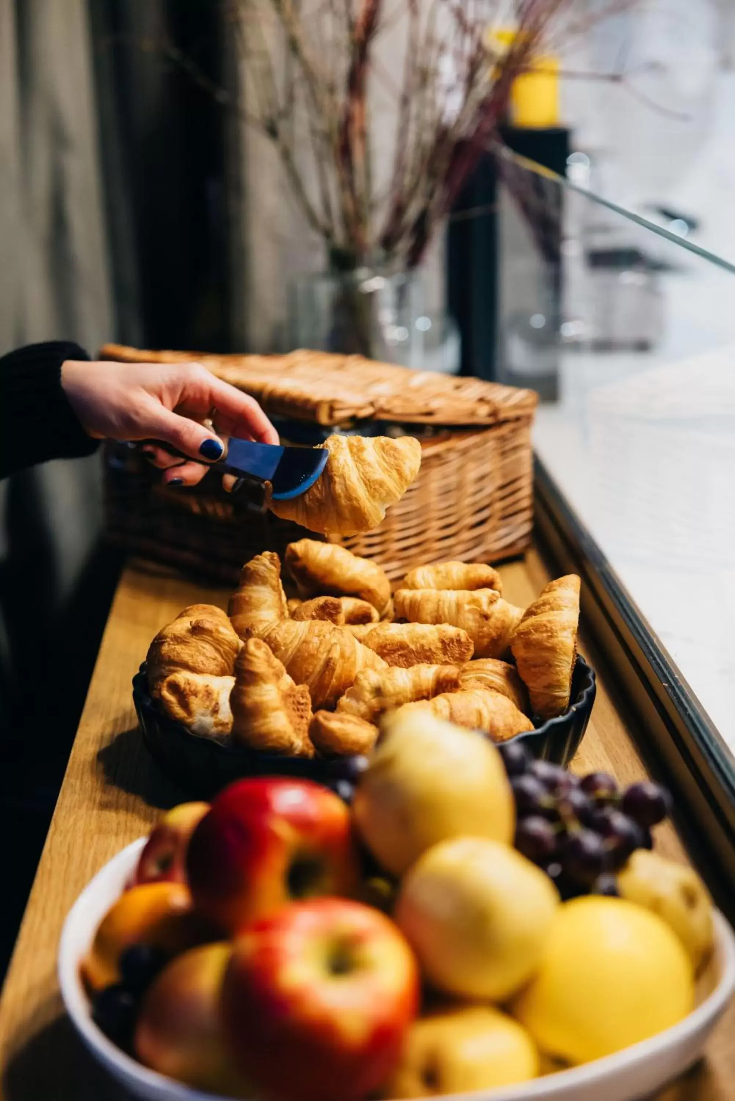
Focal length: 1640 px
**Question:** Is the woven basket lid near (351, 387) bigger than the pile of croissant near (361, 652), or the other way around?
**Answer:** The woven basket lid is physically larger.

**Question:** how long is the thing, the wicker picnic basket near (345, 398)
(in m)
**Answer:** I'd say 0.36 m.

**Question:** Which has more distance from the camera: the wicker picnic basket near (345, 398) or the pile of croissant near (361, 652)?
**Answer:** The wicker picnic basket is further.

